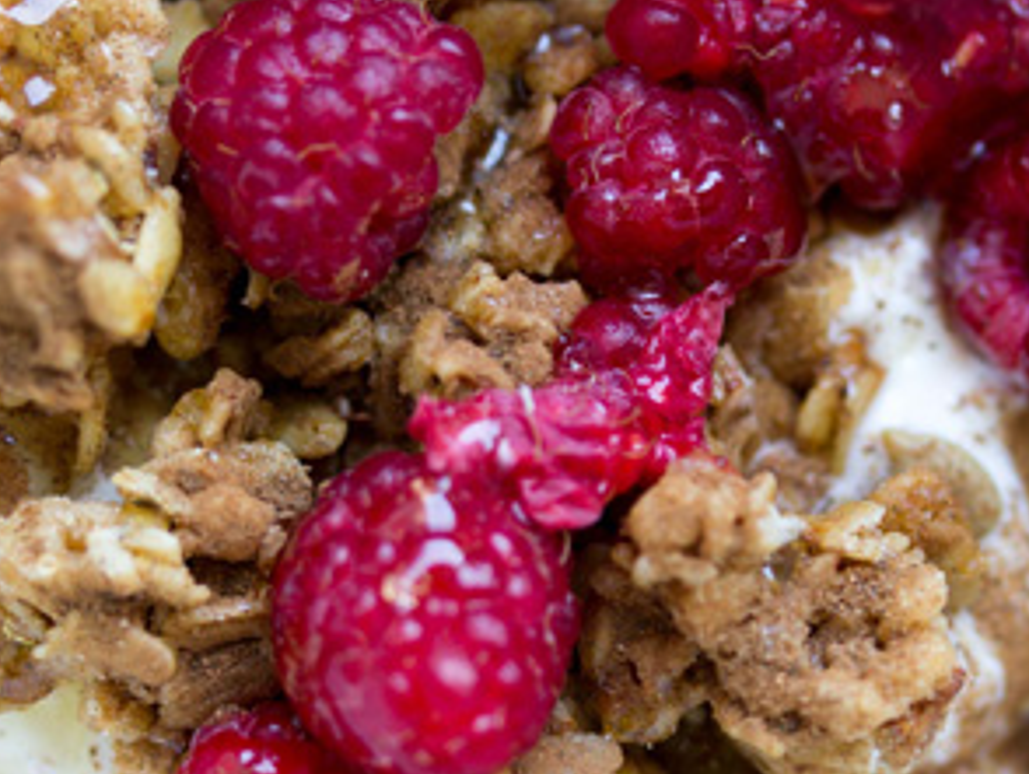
The raspberry at [421, 625] is at a depth of 0.179 m.
From the brown sugar crumb at [771, 632] to the raspberry at [421, 625] it is 0.025 m.
The distance from the camera to the brown sugar crumb at [771, 632] is 0.190 m.
